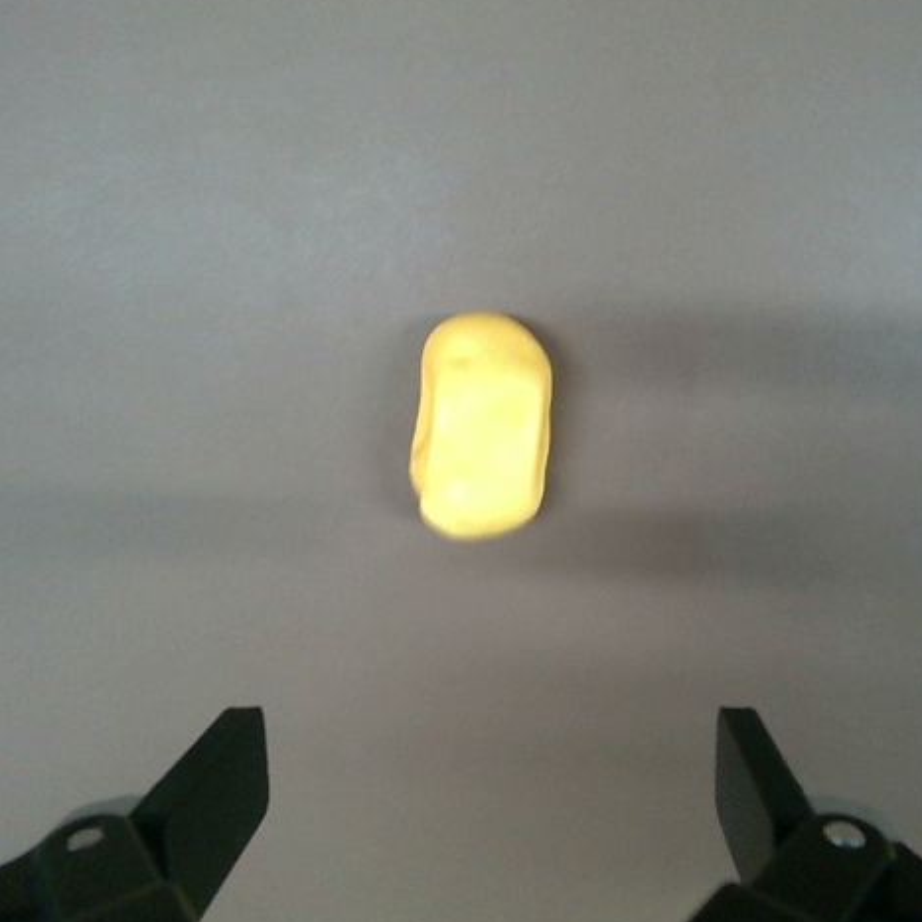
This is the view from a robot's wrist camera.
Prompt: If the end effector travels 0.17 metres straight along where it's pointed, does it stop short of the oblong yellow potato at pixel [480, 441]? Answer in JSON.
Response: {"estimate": false}

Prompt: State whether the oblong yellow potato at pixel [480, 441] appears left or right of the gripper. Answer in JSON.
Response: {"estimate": "left"}

